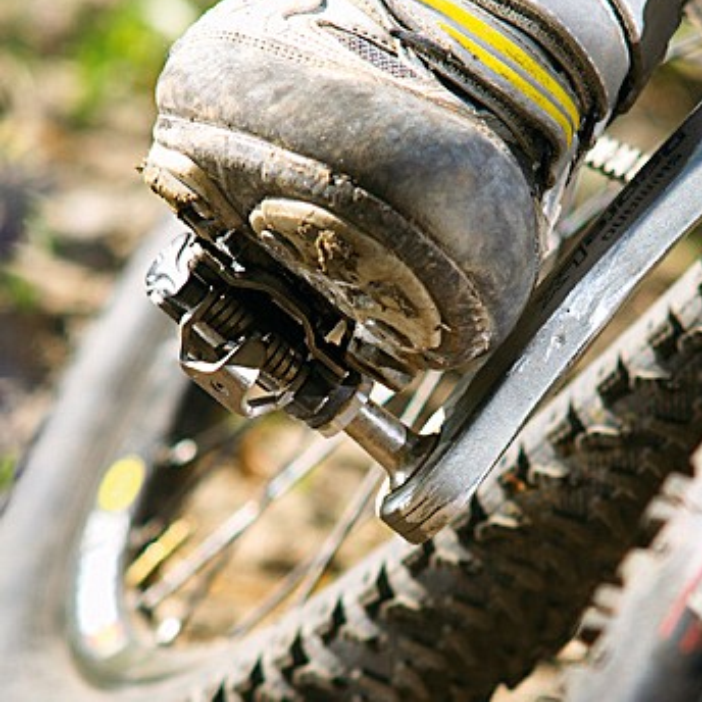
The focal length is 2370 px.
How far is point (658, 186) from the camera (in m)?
0.685
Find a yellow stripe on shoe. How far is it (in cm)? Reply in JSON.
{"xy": [498, 56], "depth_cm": 65.2}
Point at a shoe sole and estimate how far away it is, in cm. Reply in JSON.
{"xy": [331, 247], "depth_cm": 62.5}
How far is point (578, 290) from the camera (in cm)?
67.6
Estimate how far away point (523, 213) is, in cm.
64.6
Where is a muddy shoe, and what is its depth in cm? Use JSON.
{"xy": [419, 86], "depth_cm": 64.6}
